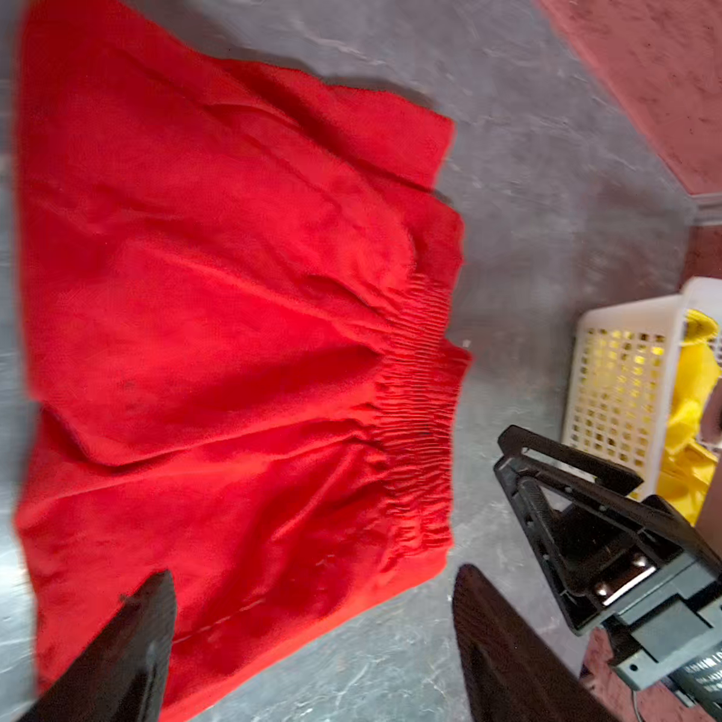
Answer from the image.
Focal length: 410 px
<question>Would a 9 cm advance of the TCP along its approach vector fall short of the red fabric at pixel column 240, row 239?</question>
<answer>yes</answer>
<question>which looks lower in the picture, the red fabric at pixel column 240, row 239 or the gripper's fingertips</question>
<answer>the gripper's fingertips</answer>
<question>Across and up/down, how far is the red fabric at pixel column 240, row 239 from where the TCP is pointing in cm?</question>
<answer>left 3.4 cm, up 4.7 cm</answer>
